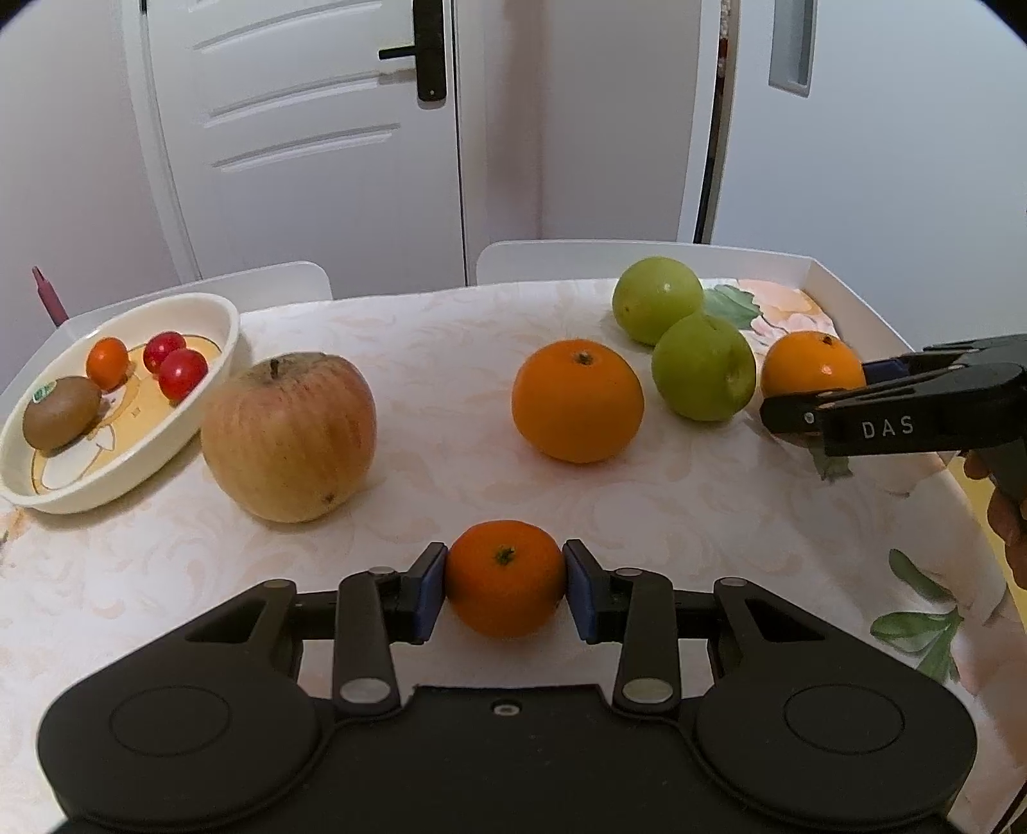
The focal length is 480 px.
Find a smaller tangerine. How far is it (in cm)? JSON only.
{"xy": [504, 568], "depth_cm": 12.9}
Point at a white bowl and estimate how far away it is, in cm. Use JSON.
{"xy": [119, 467], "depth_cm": 16.8}
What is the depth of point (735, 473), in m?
0.21
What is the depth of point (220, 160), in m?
0.88
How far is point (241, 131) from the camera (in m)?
0.84
